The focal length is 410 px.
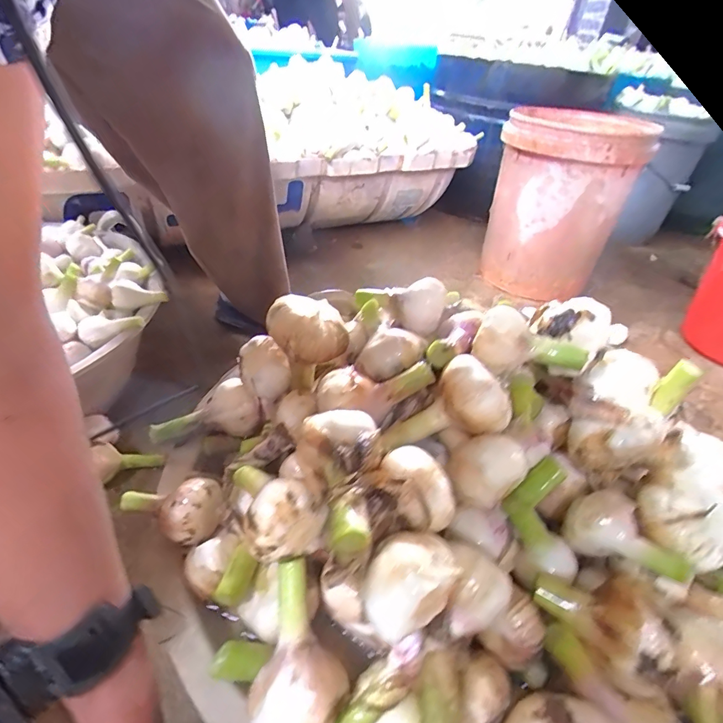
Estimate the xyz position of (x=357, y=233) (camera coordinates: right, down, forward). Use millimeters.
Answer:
(-10, -374, 1199)

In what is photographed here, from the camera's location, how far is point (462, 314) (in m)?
0.348

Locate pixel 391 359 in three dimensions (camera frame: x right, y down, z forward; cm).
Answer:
(2.3, -0.1, 31.3)

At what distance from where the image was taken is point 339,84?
1.130 meters

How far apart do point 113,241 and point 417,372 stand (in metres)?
0.653

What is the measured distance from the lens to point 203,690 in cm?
25.3

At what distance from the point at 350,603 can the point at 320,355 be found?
0.563 ft

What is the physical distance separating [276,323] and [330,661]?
0.229 m

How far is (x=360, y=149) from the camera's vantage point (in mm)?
986

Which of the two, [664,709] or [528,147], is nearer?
[664,709]

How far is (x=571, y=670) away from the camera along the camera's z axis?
0.245 m

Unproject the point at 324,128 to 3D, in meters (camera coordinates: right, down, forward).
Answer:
(-0.096, -0.601, 1.059)

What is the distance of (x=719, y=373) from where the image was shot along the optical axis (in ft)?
2.572

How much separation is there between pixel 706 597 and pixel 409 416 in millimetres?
240

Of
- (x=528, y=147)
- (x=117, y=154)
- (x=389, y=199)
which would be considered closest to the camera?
(x=117, y=154)

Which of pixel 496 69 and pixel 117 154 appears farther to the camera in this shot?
pixel 496 69

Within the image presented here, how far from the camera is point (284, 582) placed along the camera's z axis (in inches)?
10.30

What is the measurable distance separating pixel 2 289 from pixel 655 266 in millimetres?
1363

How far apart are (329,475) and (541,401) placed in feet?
0.586

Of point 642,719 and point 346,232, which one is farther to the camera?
point 346,232

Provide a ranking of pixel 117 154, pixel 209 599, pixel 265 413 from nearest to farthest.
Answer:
pixel 209 599 < pixel 265 413 < pixel 117 154

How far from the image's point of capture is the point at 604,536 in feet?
0.901

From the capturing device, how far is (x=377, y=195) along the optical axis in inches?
42.82
